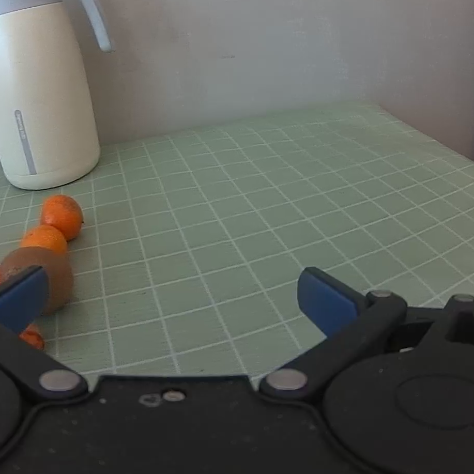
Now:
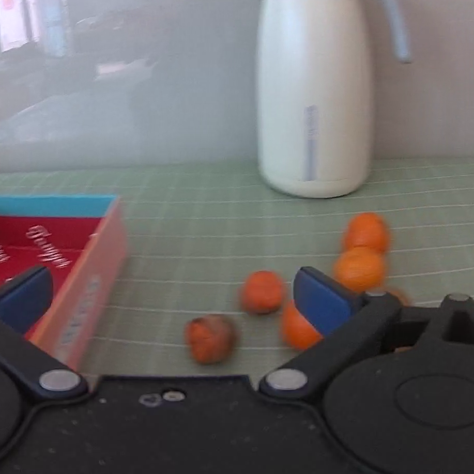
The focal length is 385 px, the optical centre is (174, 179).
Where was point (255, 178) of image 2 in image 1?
[2, 179]
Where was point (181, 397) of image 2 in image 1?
on the gripper
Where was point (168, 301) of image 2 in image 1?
out of view
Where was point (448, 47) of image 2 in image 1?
[181, 26]
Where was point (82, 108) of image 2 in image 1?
out of view
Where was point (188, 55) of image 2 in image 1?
out of view
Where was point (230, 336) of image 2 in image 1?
out of view
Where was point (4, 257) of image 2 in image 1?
out of view
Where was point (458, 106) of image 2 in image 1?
[201, 78]
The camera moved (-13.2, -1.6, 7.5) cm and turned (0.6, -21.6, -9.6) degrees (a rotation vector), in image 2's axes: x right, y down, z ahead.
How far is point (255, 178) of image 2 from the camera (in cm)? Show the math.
Match in image 1: (2, 179)
Lens distortion: too large to triangulate
Estimated depth ≈ 45.7 cm
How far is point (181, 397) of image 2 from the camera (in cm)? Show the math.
Match in image 1: it moves with the camera, so can't triangulate
Estimated depth ≈ 5.3 cm
